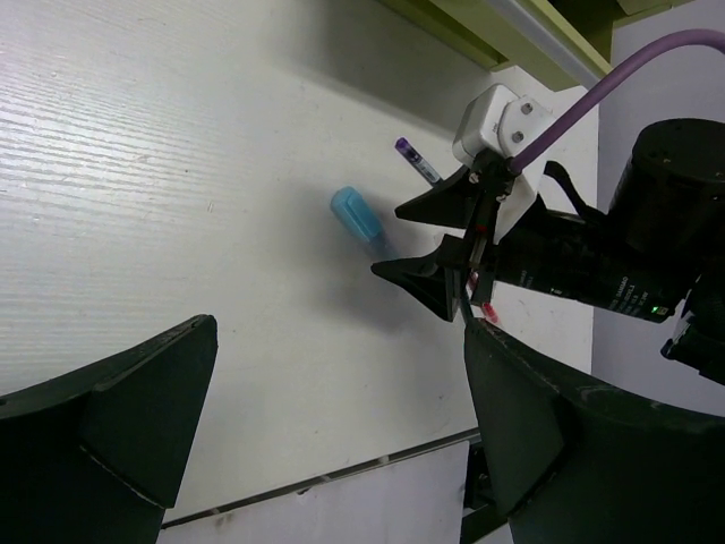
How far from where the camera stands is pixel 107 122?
252 millimetres

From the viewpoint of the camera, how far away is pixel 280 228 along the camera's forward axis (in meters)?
0.329

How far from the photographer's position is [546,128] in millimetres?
233

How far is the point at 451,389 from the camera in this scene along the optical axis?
0.469 meters

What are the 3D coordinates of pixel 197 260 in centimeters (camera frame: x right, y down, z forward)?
(-10.2, -1.1, 28.9)

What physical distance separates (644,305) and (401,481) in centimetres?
26.5

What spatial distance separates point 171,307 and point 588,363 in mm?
663

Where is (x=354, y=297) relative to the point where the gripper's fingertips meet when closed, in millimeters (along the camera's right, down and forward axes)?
(5, 1, 228)

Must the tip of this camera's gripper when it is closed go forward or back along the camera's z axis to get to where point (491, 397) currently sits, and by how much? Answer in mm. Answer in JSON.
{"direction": "back", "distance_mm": 30}

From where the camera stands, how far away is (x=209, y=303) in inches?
11.57

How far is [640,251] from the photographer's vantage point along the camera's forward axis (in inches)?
9.76

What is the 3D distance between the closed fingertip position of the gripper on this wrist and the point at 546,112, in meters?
0.172

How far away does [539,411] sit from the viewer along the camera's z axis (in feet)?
0.288

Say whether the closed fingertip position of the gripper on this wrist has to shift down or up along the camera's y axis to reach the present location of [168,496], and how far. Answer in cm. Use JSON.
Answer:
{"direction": "down", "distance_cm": 3.9}

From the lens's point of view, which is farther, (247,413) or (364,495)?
(364,495)

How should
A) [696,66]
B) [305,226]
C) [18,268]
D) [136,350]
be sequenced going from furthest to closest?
[696,66] → [305,226] → [18,268] → [136,350]

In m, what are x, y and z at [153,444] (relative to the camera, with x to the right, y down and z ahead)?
(-0.047, 0.040, 0.104)

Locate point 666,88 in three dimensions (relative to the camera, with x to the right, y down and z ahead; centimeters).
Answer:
(49.1, -29.4, 69.0)

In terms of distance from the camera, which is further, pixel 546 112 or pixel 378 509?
pixel 378 509

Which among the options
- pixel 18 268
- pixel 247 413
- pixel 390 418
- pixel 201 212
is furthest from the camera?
pixel 390 418

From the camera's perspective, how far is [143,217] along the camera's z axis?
26.6 centimetres

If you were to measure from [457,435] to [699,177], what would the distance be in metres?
0.356

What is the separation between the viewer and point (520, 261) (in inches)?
11.25

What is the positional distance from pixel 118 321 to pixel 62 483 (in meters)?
0.206

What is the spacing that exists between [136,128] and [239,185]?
7.2 centimetres

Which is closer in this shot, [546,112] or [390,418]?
[546,112]

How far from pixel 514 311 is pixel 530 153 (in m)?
0.365
